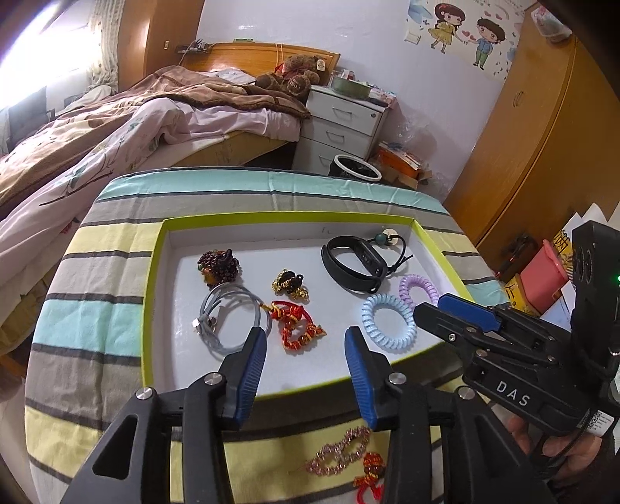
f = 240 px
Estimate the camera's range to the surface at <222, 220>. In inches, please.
Approximately 7.9 in.
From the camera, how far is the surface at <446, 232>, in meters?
I'd estimate 0.342 m.
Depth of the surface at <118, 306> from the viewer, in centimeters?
14.6 cm or so.
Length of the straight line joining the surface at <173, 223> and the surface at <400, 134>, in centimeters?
That's roughly 156.2 cm.
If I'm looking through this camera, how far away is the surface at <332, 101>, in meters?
Looks like 0.965 m.
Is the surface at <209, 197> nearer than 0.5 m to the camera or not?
Yes
